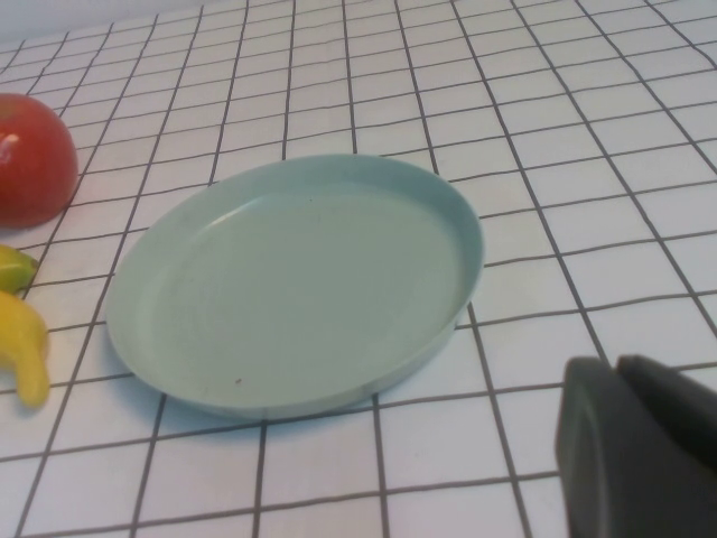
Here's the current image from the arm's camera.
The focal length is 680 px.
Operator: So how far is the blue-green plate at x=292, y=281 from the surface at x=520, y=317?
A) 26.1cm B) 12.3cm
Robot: B
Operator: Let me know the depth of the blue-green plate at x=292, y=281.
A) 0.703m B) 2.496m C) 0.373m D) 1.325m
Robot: C
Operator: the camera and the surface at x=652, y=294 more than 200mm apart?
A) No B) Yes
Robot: B
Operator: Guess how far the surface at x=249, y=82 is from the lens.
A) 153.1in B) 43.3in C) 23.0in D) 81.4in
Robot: C
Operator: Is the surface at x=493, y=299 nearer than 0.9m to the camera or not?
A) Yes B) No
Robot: A
